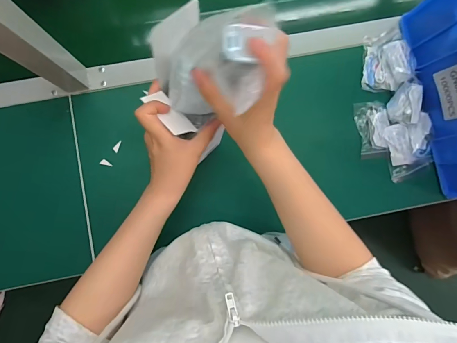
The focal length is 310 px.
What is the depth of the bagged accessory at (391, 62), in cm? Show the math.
Edges: (392, 27), (392, 91)
True span ~ 11.3 cm
Span in pixels = 91 - 27 = 64 px
Distance = focal length * true span / span in pixels = 310 * 11.3 / 64 = 54.7 cm
